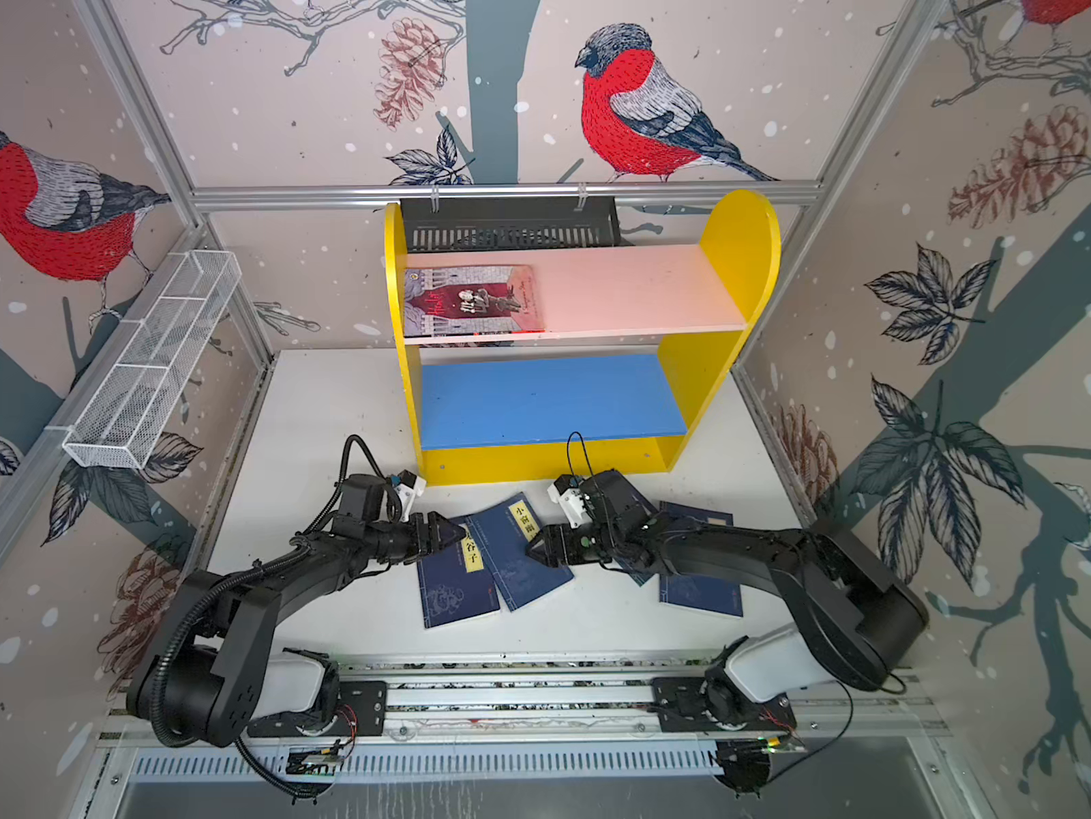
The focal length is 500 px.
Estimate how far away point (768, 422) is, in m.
1.15
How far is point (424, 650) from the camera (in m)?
0.81
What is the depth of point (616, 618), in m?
0.83
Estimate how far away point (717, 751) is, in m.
0.71
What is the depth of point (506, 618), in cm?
83.4
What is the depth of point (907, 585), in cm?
77.7
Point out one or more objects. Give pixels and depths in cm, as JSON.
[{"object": "red illustrated book", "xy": [440, 301], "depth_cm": 72.1}, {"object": "white wire mesh basket", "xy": [176, 318], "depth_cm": 85.7}, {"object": "yellow shelf with coloured boards", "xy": [635, 342], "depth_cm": 125.6}, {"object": "aluminium base rail", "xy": [305, 708], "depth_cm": 62.6}]
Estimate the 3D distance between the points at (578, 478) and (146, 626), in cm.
76.5
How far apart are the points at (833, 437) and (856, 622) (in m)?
0.61
